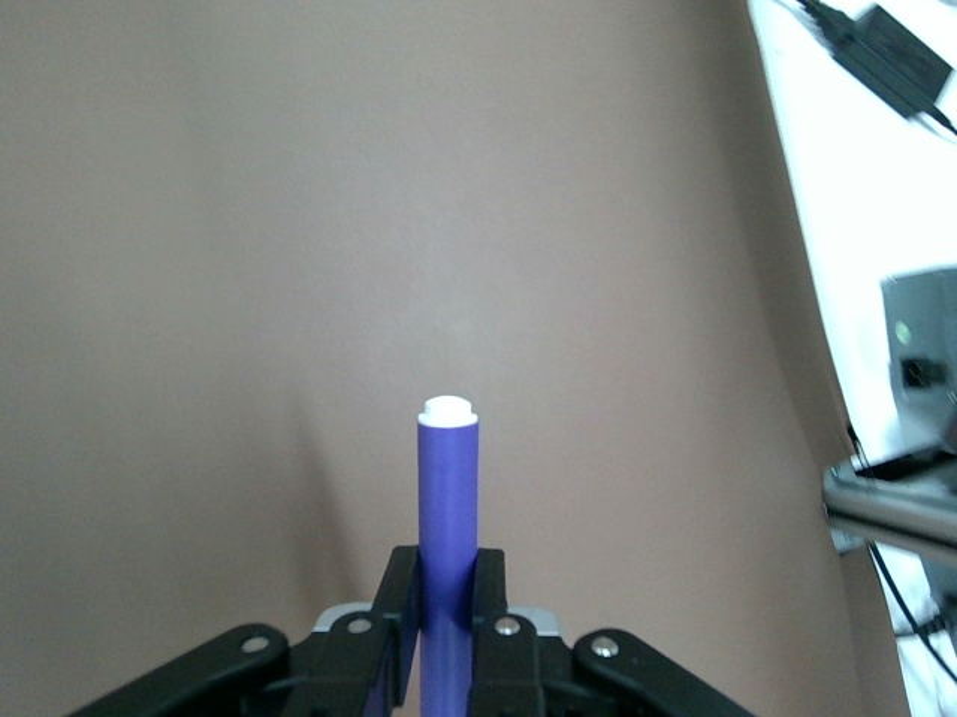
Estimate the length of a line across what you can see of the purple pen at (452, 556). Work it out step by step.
Physical size: about 1.3 cm
Opposite edges: (422, 556), (474, 556)
Size in pixels = 474 - 422 = 52 px
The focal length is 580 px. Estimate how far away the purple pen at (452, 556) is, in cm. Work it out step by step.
Depth = focal length * physical size / size in pixels = 580 * 1.3 / 52 = 14.5 cm
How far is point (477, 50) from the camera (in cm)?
45.8
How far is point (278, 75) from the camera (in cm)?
42.7
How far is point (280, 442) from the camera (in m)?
0.421
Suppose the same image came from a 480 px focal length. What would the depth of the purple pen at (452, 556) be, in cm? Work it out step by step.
Depth = focal length * physical size / size in pixels = 480 * 1.3 / 52 = 12.0 cm
